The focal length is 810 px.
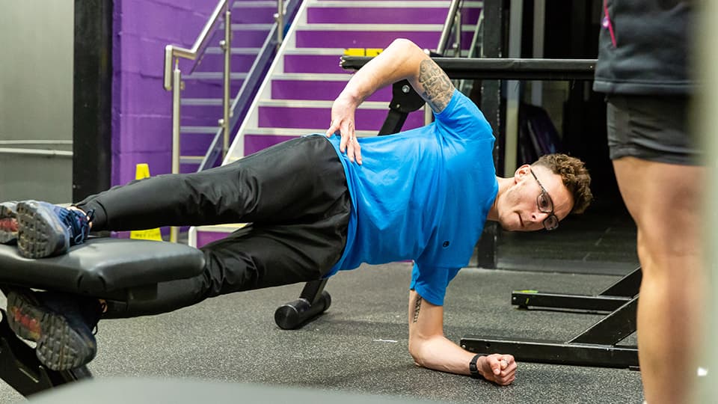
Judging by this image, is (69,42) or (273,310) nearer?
(273,310)

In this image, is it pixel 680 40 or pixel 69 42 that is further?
pixel 69 42

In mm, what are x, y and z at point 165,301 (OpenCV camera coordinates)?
(-400, 207, 1672)

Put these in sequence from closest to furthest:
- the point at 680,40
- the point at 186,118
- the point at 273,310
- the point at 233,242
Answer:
the point at 680,40
the point at 233,242
the point at 273,310
the point at 186,118

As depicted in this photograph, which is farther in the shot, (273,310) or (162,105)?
(162,105)

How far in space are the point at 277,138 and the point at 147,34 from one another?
38.0 inches

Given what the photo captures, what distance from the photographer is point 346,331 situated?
9.36 feet

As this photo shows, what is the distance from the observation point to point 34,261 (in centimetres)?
132

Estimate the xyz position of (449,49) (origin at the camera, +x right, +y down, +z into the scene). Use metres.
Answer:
(0.49, -0.83, 4.39)

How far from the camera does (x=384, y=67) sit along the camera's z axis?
216cm

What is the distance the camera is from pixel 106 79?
4258 millimetres

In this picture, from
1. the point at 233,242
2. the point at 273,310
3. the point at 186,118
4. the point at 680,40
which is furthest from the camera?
the point at 186,118

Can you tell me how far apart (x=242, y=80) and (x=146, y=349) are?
2542 mm

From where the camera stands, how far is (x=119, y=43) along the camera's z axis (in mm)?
4285

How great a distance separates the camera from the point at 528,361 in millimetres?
2391

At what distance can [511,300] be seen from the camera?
345cm

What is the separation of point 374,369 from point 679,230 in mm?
1322

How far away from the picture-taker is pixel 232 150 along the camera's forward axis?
472 cm

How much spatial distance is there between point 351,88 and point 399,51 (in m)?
0.21

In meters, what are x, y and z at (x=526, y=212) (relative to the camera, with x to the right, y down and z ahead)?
(0.44, 0.03, 2.14)

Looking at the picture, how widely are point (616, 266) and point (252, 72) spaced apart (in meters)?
2.42

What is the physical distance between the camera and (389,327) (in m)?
2.95

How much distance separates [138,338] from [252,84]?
258 centimetres
